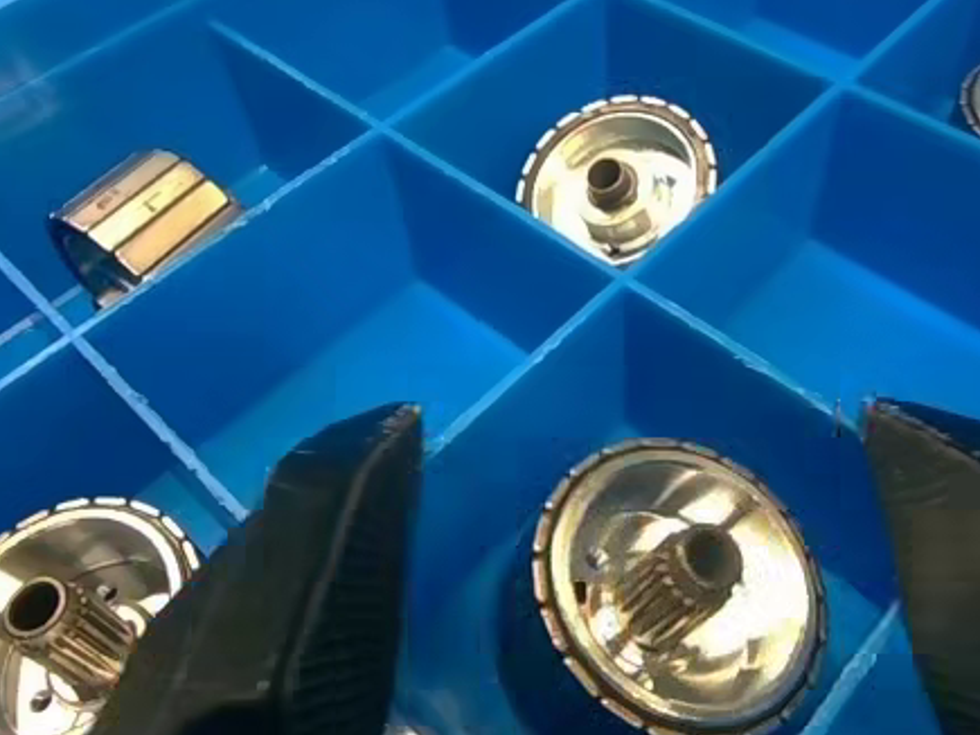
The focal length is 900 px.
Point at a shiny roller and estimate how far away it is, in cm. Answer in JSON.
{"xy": [679, 589], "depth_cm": 10.1}
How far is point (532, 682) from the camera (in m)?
0.110
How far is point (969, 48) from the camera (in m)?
0.179
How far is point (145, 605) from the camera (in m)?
0.111
